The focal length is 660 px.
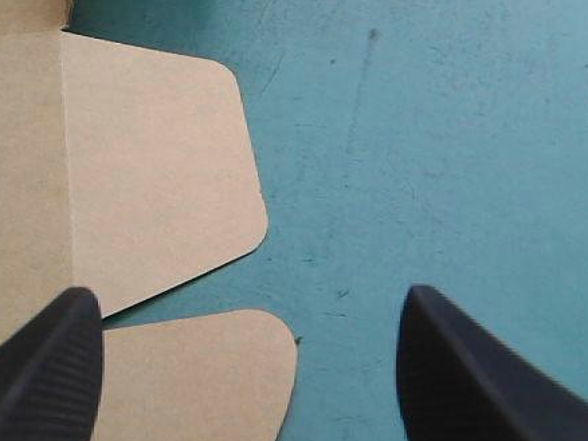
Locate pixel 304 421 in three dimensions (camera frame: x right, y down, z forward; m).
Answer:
(0.004, 0.085, 0.295)

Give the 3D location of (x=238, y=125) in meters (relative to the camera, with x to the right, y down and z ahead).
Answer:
(-0.031, -0.054, 0.372)

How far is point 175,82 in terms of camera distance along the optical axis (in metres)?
0.383

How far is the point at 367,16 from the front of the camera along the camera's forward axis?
1.421 feet

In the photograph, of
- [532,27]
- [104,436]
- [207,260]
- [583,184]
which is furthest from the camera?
[532,27]

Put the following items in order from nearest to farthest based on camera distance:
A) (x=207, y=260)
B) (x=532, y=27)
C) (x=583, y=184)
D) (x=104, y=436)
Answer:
(x=104, y=436), (x=207, y=260), (x=583, y=184), (x=532, y=27)

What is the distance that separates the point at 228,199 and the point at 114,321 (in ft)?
0.279

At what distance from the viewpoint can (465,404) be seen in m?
0.096

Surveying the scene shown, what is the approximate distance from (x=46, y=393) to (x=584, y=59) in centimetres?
42.3

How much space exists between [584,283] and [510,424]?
29.0 centimetres

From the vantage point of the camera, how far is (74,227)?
32.5 centimetres

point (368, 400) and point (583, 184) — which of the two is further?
point (583, 184)

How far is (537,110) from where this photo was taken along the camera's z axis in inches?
15.92

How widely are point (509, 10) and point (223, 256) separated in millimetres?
270

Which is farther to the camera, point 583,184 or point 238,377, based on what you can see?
point 583,184

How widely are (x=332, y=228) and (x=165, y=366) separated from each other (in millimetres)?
109

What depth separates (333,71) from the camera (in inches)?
15.90

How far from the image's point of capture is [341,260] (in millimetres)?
337

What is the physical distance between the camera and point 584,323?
33.6cm

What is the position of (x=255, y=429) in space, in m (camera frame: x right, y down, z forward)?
(-0.017, 0.088, 0.289)

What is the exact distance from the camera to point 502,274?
344 mm

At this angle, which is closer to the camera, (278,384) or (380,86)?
(278,384)

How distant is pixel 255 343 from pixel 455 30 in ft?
0.828
